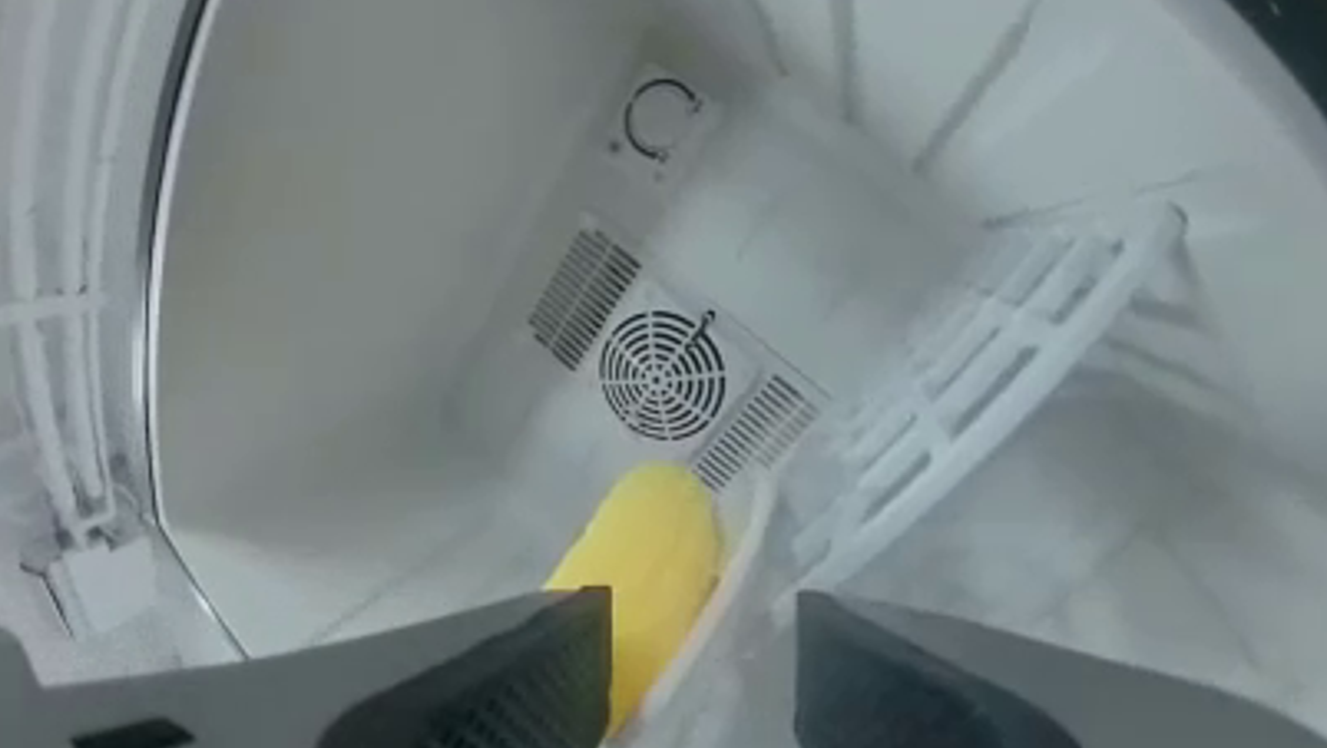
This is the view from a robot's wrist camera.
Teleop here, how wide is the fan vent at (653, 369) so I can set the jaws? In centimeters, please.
7.9 centimeters
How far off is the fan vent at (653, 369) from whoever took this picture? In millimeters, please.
292 millimeters
